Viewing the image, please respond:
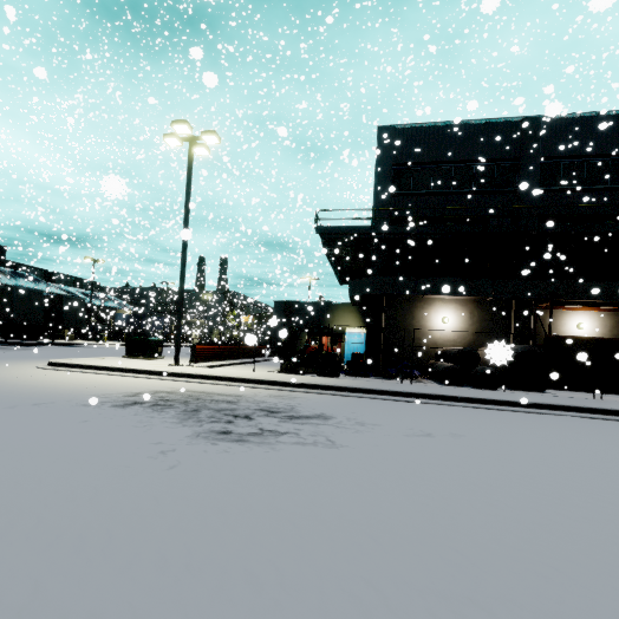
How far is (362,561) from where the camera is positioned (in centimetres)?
260

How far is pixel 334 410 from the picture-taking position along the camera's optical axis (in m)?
8.91

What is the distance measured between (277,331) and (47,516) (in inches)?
1159

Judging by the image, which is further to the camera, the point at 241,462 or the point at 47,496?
the point at 241,462

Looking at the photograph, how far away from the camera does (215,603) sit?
203 cm

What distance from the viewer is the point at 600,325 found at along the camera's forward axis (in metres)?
21.6

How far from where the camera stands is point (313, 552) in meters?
2.65

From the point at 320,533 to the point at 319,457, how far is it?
2.08 metres

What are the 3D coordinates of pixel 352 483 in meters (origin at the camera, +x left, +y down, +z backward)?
(-0.47, 1.95, -4.12)

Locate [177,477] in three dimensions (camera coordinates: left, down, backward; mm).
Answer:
(1416, 1813, -3846)

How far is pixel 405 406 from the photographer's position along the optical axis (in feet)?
33.9

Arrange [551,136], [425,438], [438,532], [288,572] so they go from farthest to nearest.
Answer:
[551,136] → [425,438] → [438,532] → [288,572]

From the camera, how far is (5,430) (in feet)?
16.8

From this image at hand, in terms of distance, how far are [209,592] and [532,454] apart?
5.78 m

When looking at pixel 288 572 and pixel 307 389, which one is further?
pixel 307 389

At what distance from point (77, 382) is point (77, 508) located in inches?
357

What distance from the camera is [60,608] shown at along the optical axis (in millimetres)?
1855

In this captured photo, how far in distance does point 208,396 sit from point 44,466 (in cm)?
586

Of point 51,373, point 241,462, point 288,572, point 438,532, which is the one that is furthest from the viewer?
point 51,373

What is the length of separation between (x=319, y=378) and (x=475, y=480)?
9.83 m

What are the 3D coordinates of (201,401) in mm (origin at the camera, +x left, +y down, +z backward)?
(2634, 2244, -8863)

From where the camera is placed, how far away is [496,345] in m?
2.00

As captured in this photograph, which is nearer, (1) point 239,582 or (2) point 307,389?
(1) point 239,582
